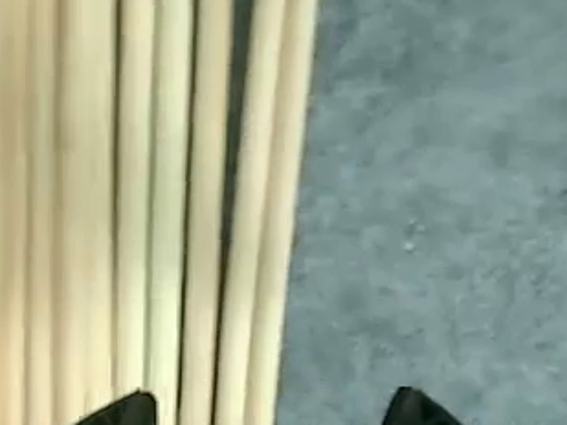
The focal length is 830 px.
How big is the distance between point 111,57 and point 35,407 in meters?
0.066

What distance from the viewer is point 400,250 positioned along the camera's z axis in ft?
0.523

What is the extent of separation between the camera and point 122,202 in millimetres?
149

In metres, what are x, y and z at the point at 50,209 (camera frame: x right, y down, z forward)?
(-0.042, -0.001, 0.147)

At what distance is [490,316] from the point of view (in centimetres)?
16.4

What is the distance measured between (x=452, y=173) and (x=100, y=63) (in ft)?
0.224

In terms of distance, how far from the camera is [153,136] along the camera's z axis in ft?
0.496

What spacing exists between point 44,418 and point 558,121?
111 mm

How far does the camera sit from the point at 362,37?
0.154 m

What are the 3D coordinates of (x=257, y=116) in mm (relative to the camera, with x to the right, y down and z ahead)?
(-5, -17, 152)

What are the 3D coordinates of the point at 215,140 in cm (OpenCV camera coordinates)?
(-1.2, -1.3, 15.1)

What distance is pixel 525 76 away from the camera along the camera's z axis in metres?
0.160

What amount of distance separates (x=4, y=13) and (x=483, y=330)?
107mm

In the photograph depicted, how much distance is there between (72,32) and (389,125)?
0.060 m

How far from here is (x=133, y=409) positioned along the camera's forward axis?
12.0cm

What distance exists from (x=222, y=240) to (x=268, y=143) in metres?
0.020

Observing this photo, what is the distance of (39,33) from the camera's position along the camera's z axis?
14.3 centimetres

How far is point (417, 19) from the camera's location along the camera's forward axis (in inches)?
6.13
